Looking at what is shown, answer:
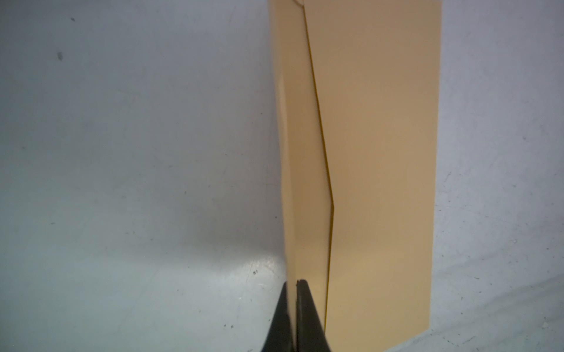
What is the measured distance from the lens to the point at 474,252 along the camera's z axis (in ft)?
0.50

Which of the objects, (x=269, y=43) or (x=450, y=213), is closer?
(x=269, y=43)

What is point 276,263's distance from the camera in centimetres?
11.9

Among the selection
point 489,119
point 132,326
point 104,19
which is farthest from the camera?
point 489,119

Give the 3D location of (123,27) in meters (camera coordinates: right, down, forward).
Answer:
(-0.072, -0.061, 0.087)

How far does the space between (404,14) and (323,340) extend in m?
0.15

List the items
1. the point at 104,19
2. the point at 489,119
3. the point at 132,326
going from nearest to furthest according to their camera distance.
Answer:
the point at 104,19 → the point at 132,326 → the point at 489,119

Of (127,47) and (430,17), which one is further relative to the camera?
(430,17)

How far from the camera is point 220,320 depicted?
11.7cm

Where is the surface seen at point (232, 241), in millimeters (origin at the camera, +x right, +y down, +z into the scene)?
(-31, 35, 112)

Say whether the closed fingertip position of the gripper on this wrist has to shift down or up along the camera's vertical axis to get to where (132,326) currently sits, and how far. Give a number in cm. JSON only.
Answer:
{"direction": "down", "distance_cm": 2.6}

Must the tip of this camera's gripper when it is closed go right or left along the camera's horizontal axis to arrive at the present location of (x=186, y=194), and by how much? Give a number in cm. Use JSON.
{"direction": "left", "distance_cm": 5.2}

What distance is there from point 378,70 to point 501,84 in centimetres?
9.3

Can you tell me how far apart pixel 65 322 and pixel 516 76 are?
0.30 metres

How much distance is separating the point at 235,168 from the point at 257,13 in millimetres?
73

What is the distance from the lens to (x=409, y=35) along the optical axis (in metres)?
0.11

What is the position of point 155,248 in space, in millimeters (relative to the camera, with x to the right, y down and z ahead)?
(-69, 36, 104)

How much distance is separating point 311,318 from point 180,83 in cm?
11.0

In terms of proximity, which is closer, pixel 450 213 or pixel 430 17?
pixel 430 17

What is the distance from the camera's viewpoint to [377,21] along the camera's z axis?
108mm

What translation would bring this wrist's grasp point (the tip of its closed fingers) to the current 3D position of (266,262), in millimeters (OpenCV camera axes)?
(-12, -2, 23)

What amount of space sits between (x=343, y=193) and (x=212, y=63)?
9.7cm

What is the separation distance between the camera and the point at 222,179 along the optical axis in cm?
10.5

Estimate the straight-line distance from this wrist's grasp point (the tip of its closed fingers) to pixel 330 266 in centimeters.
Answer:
4.1

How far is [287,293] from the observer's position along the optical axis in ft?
0.27

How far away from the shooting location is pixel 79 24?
0.275ft

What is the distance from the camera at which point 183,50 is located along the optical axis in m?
0.09
